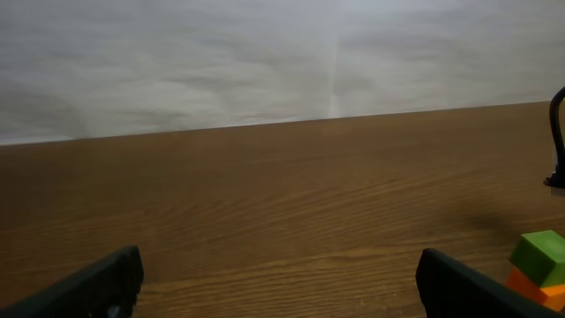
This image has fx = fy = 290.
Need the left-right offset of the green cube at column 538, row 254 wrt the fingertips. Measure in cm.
19 centimeters right

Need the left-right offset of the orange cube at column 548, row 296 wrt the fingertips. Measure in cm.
20 centimeters right

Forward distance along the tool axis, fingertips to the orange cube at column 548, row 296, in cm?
around 8 centimeters

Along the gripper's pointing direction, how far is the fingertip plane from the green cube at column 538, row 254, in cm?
around 9 centimeters

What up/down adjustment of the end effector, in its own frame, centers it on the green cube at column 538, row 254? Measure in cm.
8 centimeters down

